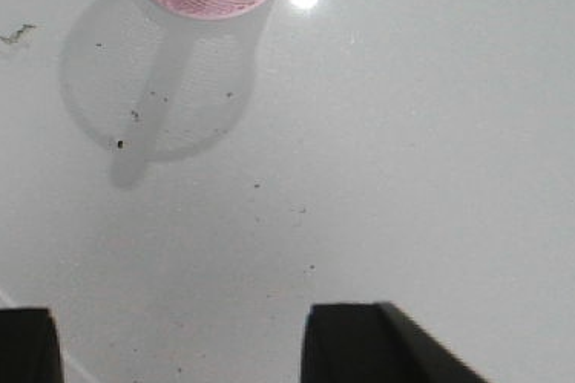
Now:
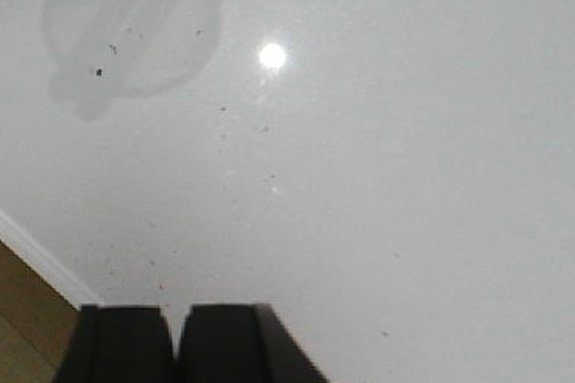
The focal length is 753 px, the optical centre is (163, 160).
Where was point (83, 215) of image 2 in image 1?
[105, 311]
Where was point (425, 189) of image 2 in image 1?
[481, 277]
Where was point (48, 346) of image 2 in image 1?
hidden
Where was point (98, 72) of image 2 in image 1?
[119, 144]
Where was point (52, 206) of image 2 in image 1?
[72, 301]
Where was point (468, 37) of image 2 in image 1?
[533, 94]
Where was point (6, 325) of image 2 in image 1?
hidden
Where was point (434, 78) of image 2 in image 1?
[494, 145]
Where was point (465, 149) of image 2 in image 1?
[527, 229]
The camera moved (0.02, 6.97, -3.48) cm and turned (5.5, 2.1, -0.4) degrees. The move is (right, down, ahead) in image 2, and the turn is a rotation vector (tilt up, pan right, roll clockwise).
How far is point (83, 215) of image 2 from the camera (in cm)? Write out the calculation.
Match in image 1: (105, 311)
Lens distortion: small
With the camera's turn undone = (105, 311) rotated by (-5.5, -2.1, 0.4) degrees = (74, 388)
Shift in y = 388 - 215 = 173 px
Pixels from centre = 388 - 160 = 228 px
Depth = (focal length * move down - pixels from centre * move ahead) / shift = (753 * 6.97 - 228 * (-3.48)) / 173 = (5248.41 - (-793.44)) / 173 = 6041.85 / 173 = 34.9 cm
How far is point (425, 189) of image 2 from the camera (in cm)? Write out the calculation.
Match in image 1: (481, 277)
Lens distortion: small
With the camera's turn undone = (481, 277) rotated by (-5.5, -2.1, 0.4) degrees = (454, 352)
Shift in y = 352 - 189 = 163 px
Pixels from centre = 352 - 160 = 192 px
Depth = (focal length * move down - pixels from centre * move ahead) / shift = (753 * 6.97 - 192 * (-3.48)) / 163 = (5248.41 - (-668.16)) / 163 = 5916.57 / 163 = 36.3 cm
